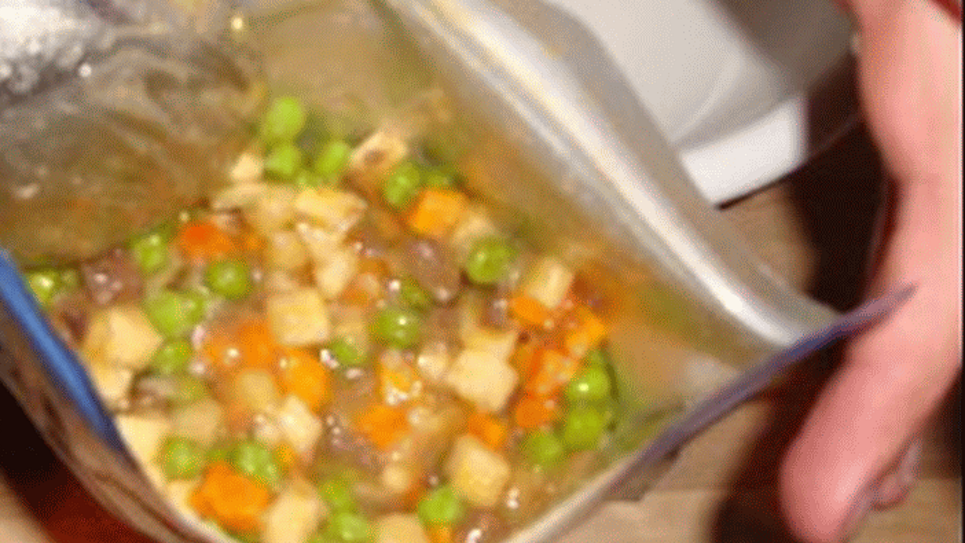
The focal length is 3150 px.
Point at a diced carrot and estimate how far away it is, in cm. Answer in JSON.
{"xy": [230, 498], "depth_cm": 49.9}
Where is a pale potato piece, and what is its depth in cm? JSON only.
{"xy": [481, 378], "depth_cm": 51.8}
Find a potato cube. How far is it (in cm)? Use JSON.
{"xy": [292, 520], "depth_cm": 50.2}
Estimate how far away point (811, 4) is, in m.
0.568
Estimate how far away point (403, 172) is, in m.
0.528
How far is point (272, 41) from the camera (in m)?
0.514
